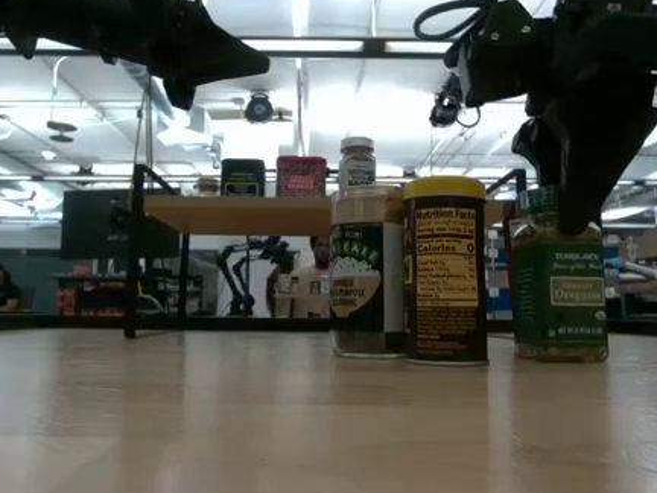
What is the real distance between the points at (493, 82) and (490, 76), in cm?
1.7
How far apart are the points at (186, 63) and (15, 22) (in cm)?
14.0
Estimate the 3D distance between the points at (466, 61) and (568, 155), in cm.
9.0
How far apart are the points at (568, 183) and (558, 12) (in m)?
0.11
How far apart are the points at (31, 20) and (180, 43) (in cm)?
12.4
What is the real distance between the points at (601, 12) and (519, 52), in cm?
6.4
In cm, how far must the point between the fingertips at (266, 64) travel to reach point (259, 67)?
1.0
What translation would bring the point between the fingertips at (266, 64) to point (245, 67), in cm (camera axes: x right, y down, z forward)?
-1.8, 0.6, -0.9
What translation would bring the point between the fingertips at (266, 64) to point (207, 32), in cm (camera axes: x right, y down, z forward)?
-5.0, -2.0, -2.1
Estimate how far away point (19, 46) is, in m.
0.42
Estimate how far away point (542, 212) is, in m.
0.34
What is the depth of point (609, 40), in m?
0.24
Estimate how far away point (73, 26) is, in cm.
41.3
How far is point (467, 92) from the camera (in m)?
0.34
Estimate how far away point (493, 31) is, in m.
0.30
